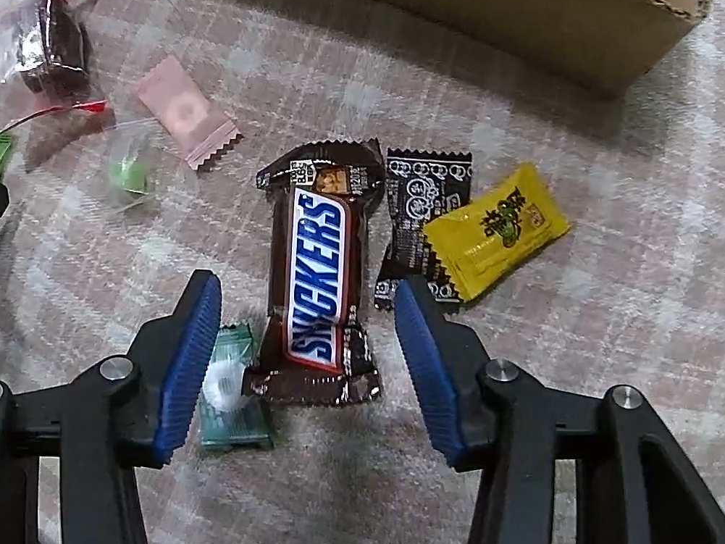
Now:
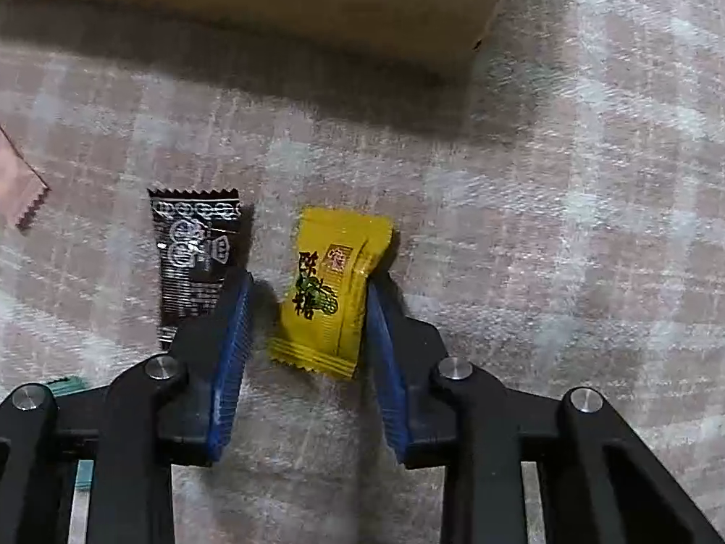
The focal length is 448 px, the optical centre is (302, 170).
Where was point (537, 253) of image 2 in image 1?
[662, 247]
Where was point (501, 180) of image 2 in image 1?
[642, 184]
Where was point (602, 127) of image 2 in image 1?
[710, 154]
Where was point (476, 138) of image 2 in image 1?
[626, 148]
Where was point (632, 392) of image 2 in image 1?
[715, 379]
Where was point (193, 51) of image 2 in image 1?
[406, 36]
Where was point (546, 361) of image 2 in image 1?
[660, 339]
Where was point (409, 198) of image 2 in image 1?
[578, 187]
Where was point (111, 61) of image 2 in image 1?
[322, 30]
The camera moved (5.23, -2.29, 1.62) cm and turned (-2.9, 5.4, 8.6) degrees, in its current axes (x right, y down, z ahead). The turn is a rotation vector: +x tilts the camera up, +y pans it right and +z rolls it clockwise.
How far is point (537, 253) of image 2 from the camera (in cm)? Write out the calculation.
Same point in image 1: (662, 247)
Lens distortion: too large to triangulate
Depth by eye: about 12.1 cm
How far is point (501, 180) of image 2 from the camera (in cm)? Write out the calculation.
Same point in image 1: (642, 184)
Lens distortion: too large to triangulate
Depth by eye: about 12.6 cm
